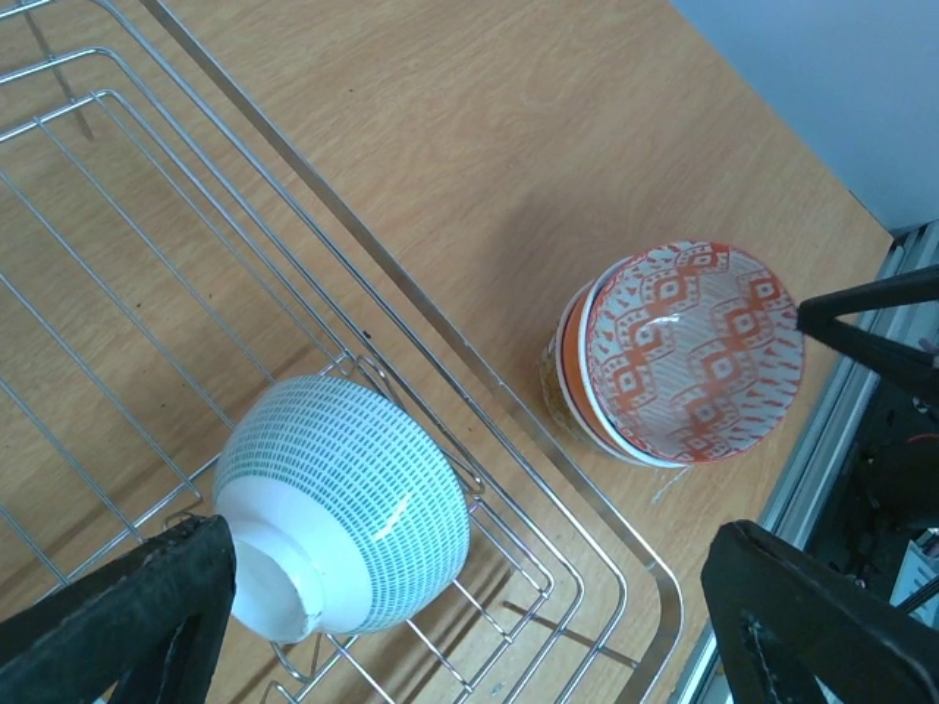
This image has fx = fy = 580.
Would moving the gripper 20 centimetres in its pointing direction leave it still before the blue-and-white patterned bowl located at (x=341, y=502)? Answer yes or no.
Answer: No
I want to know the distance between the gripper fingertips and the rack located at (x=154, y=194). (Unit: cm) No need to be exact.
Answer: Roughly 32 centimetres
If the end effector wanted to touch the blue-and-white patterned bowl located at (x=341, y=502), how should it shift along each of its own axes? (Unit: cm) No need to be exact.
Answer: Left 4 centimetres / down 6 centimetres / forward 8 centimetres
